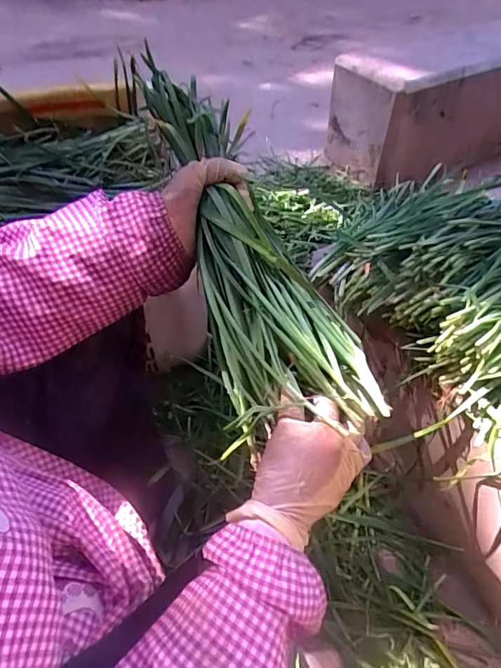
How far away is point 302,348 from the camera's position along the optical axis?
360mm

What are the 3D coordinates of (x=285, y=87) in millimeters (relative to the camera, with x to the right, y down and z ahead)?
(126, -876, 1564)

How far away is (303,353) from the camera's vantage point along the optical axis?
0.362 metres

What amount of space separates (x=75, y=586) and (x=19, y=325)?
208 mm

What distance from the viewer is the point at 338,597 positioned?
585 mm

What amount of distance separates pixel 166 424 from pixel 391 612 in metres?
0.416

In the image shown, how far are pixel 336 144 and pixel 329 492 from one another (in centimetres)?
124.6

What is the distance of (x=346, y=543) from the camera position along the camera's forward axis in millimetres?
638

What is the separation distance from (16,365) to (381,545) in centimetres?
55.1

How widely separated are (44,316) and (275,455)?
22.5 cm

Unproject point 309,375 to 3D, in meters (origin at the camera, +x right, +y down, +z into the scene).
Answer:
(0.050, 0.036, 0.376)

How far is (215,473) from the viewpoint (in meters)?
0.677

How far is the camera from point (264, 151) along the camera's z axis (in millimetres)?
1344

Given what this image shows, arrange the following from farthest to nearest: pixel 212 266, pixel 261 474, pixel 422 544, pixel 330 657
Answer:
pixel 422 544, pixel 330 657, pixel 212 266, pixel 261 474

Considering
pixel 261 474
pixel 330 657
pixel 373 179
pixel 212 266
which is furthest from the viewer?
pixel 373 179

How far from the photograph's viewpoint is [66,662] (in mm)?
268

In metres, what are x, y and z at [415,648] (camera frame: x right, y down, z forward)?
(0.215, 0.408, 0.573)

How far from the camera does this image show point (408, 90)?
117.1 centimetres

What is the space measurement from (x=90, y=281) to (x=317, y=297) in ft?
0.648

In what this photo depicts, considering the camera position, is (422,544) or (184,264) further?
(422,544)

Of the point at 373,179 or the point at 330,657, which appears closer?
the point at 330,657

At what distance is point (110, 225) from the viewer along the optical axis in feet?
1.206

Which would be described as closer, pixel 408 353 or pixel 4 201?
pixel 408 353
